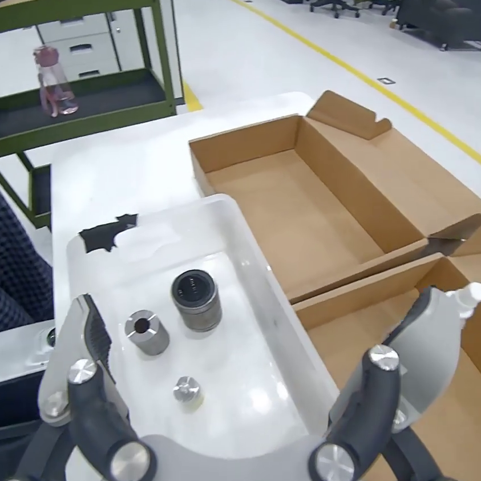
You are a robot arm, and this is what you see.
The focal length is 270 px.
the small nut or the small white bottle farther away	The small nut.
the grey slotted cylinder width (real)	35 mm.
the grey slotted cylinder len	58 mm.
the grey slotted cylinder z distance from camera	295 mm.
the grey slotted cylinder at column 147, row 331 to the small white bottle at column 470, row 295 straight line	303 mm.
